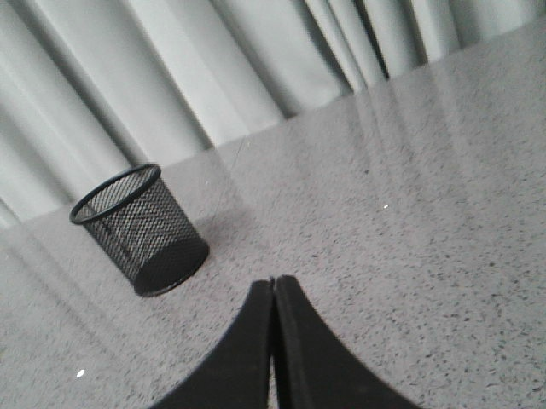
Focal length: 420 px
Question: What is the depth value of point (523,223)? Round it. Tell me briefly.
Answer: The scene depth at point (523,223) is 10 inches.

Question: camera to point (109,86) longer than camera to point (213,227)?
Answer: Yes.

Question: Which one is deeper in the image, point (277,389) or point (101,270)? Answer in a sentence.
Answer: Comparing point (101,270) with point (277,389), the object at greater depth is point (101,270).

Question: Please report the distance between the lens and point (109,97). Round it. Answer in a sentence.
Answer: The estimated depth of point (109,97) from the camera is 27 inches.

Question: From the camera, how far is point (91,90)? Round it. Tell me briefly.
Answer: Point (91,90) has a depth from the camera of 28 inches.

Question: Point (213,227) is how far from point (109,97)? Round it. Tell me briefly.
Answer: From point (109,97) to point (213,227) it is 14 inches.

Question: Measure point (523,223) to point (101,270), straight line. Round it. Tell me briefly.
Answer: Straight-line distance, point (523,223) to point (101,270): 17 inches.

